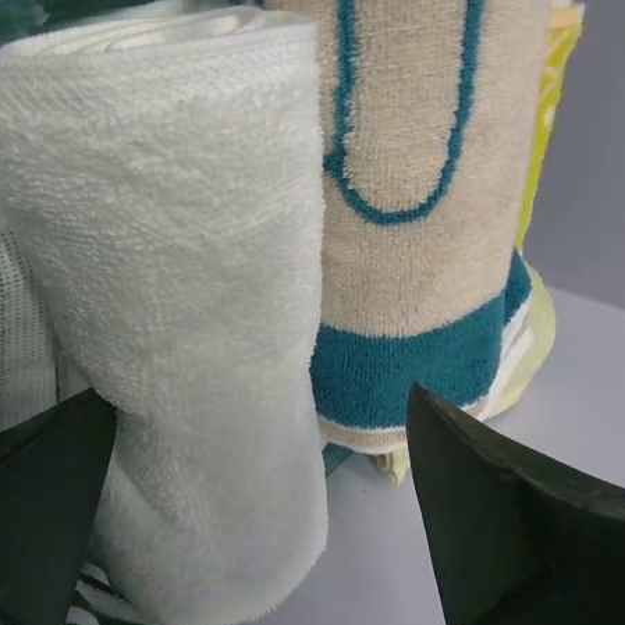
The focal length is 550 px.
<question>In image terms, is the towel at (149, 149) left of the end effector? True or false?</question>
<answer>True.</answer>
